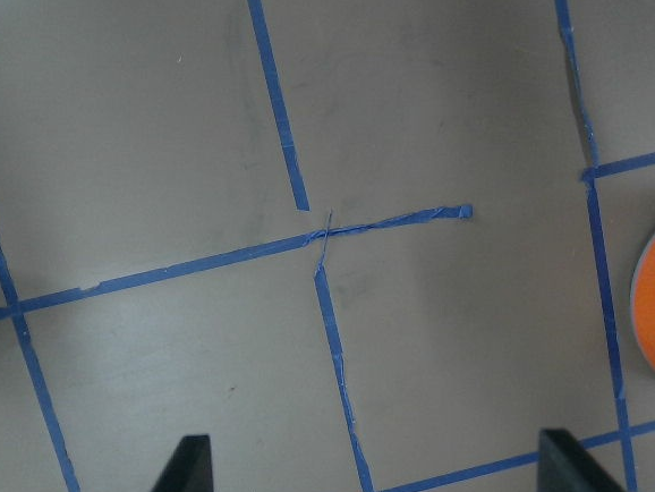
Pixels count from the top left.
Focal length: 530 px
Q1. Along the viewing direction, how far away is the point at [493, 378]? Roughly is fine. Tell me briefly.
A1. The point at [493, 378] sits about 451 millimeters away.

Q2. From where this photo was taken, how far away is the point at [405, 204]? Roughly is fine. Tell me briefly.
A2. Its depth is about 431 millimeters.

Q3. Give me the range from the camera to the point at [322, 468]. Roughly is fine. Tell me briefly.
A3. Roughly 452 millimeters.

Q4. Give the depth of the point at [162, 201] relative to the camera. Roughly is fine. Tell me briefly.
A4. It's 421 millimeters away.

